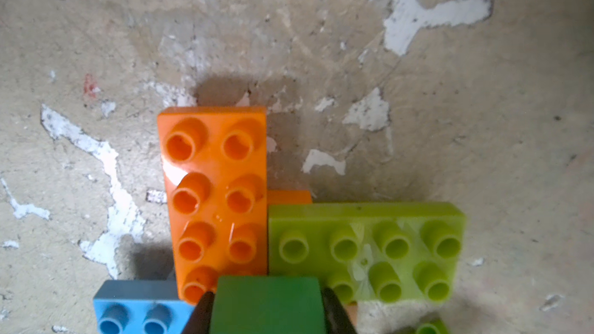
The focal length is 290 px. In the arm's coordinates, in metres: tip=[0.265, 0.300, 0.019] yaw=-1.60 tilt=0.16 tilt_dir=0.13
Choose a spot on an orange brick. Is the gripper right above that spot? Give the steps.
Orange brick: pixel (217, 199)
Spot straight below the gripper: (265, 307)
Error right in the picture ≈ -0.015 m
Error up in the picture ≈ 0.035 m
Picture right, in the arm's axes = (cos(yaw), sin(yaw)) = (cos(-1.60), sin(-1.60)) = (-0.029, -1.000)
Picture up, in the arm's axes = (-sin(yaw), cos(yaw)) = (1.000, -0.029)
Move = error right × picture right + error up × picture up = -0.015 × (-0.029, -1.000) + 0.035 × (1.000, -0.029) = (0.035, 0.014) m
Target = tip + move = (0.265, 0.300) + (0.035, 0.014) = (0.300, 0.314) m
Distance to move = √(0.035² + 0.014²) = 0.038 m
Lined up (within 0.02 m)? 0.038 ≥ 0.02, so no
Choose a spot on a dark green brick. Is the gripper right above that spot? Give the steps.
Dark green brick: pixel (268, 331)
Spot straight below the gripper: (265, 307)
Error right in the picture ≈ 0.002 m
Error up in the picture ≈ 0.009 m (measured parallel to the ground, though from here the point appears below the landing spot)
Picture right, in the arm's axes = (cos(yaw), sin(yaw)) = (cos(-1.60), sin(-1.60)) = (-0.029, -1.000)
Picture up, in the arm's axes = (-sin(yaw), cos(yaw)) = (1.000, -0.029)
Move = error right × picture right + error up × picture up = 0.002 × (-0.029, -1.000) + 0.009 × (1.000, -0.029) = (0.009, -0.002) m
Target = tip + move = (0.265, 0.300) + (0.009, -0.002) = (0.274, 0.298) m
Distance to move = √(0.009² + (-0.002)²) = 0.009 m
Lined up (within 0.02 m)? 0.009 < 0.02, so yes
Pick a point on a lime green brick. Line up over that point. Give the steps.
Lime green brick: pixel (366, 247)
Spot straight below the gripper: (265, 307)
Error right in the picture ≈ 0.032 m
Error up in the picture ≈ 0.019 m
Picture right, in the arm's axes = (cos(yaw), sin(yaw)) = (cos(-1.60), sin(-1.60)) = (-0.029, -1.000)
Picture up, in the arm's axes = (-sin(yaw), cos(yaw)) = (1.000, -0.029)
Move = error right × picture right + error up × picture up = 0.032 × (-0.029, -1.000) + 0.019 × (1.000, -0.029) = (0.018, -0.033) m
Target = tip + move = (0.265, 0.300) + (0.018, -0.033) = (0.283, 0.267) m
Distance to move = √(0.018² + (-0.033)²) = 0.038 m
Lined up before moving (within 0.02 m)? 0.038 ≥ 0.02, so no
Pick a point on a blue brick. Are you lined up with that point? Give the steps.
Blue brick: pixel (136, 326)
Spot straight below the gripper: (265, 307)
Error right in the picture ≈ -0.048 m
Error up in the picture ≈ -0.015 m
Picture right, in the arm's axes = (cos(yaw), sin(yaw)) = (cos(-1.60), sin(-1.60)) = (-0.029, -1.000)
Picture up, in the arm's axes = (-sin(yaw), cos(yaw)) = (1.000, -0.029)
Move = error right × picture right + error up × picture up = -0.048 × (-0.029, -1.000) + (-0.015) × (1.000, -0.029) = (-0.014, 0.048) m
Target = tip + move = (0.265, 0.300) + (-0.014, 0.048) = (0.251, 0.348) m
Distance to move = √((-0.014)² + 0.048²) = 0.050 m
Lined up (within 0.02 m)? 0.050 ≥ 0.02, so no
